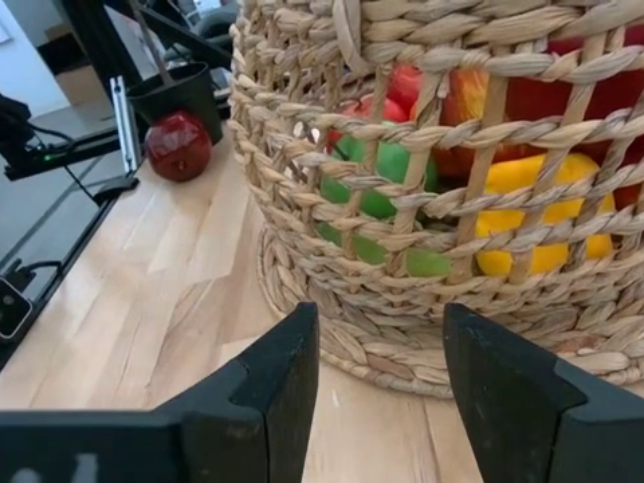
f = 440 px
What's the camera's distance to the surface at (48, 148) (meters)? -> 0.801
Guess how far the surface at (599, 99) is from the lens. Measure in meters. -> 0.127
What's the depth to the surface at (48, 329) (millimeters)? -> 407
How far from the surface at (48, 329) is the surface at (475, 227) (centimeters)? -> 40.1
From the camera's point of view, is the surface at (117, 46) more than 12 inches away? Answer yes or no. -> yes
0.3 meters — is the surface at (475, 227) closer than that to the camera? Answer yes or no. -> yes
